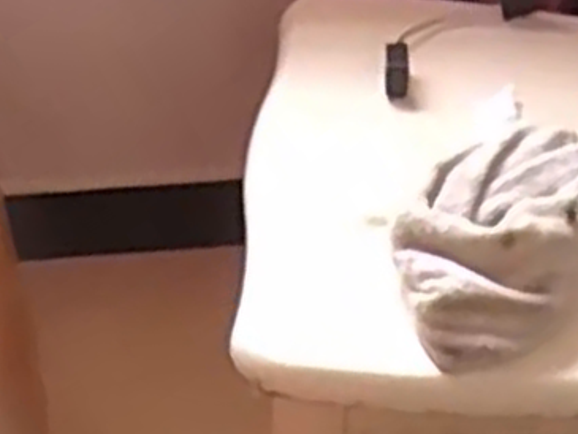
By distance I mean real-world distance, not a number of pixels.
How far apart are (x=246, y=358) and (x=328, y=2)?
0.377 metres

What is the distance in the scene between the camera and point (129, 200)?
4.454 feet

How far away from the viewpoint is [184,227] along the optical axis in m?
1.381

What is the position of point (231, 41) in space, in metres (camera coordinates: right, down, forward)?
(-0.065, -0.197, 1.313)

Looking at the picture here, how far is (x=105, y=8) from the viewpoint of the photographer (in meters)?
1.290

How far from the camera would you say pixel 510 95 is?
0.854m

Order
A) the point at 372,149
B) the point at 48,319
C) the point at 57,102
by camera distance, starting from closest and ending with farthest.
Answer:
the point at 372,149
the point at 48,319
the point at 57,102

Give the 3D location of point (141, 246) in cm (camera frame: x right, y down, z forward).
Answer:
(-18.0, 3.6, 139.5)

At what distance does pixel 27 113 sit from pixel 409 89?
58.8 centimetres

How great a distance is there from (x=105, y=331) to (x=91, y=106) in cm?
29.7

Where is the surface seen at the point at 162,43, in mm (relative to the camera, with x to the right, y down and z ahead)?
(-143, -195, 1306)

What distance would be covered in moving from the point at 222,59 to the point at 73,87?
0.172 meters

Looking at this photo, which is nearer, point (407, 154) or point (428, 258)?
point (428, 258)

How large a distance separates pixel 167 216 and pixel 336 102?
0.562m

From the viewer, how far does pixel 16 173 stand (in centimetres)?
131.1

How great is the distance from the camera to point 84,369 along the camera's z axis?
109.4cm

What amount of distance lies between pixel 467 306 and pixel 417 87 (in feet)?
0.858

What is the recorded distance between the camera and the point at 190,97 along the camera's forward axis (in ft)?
4.340

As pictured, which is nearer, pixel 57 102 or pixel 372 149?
pixel 372 149

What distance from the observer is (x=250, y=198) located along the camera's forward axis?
77.4cm

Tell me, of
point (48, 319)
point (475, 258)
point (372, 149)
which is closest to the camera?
point (475, 258)

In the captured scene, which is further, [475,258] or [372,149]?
[372,149]

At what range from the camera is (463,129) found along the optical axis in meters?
0.840
